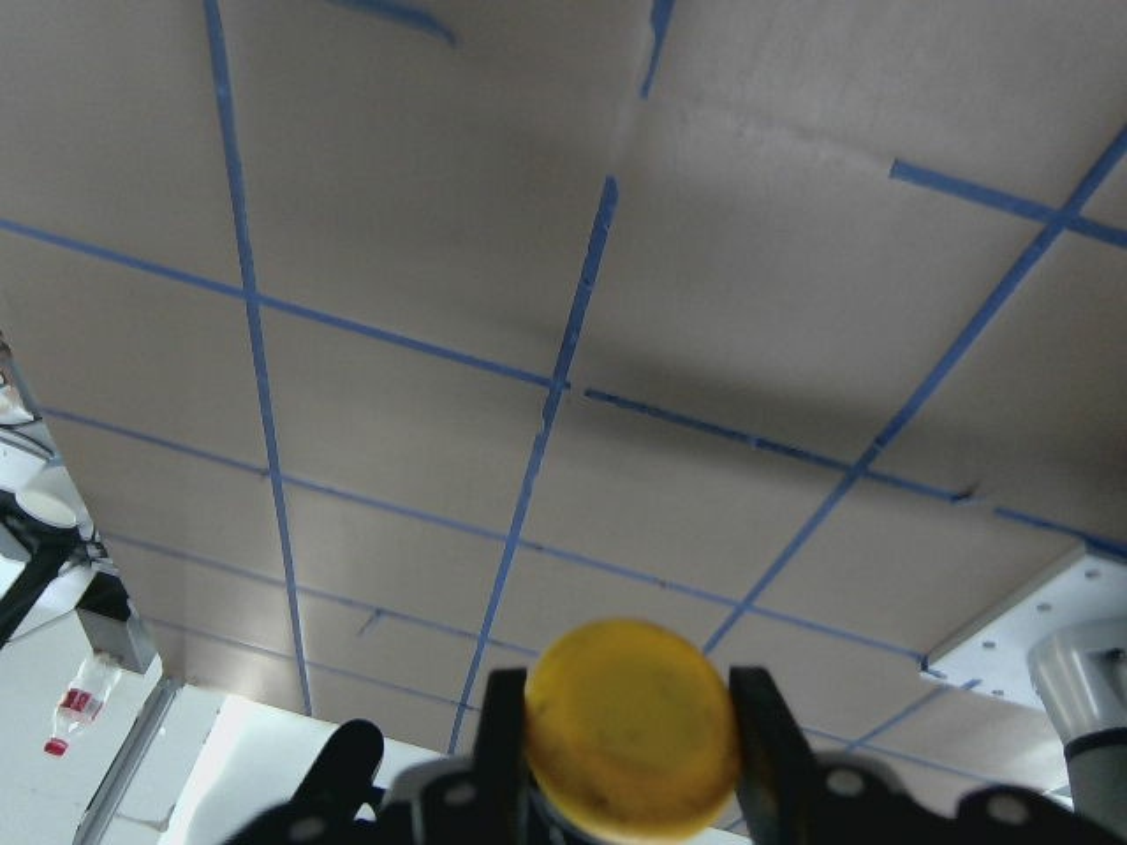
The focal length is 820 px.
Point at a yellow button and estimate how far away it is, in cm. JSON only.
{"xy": [631, 740], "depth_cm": 13.3}
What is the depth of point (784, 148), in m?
0.45
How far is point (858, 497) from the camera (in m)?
0.66
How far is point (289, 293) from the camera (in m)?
0.61
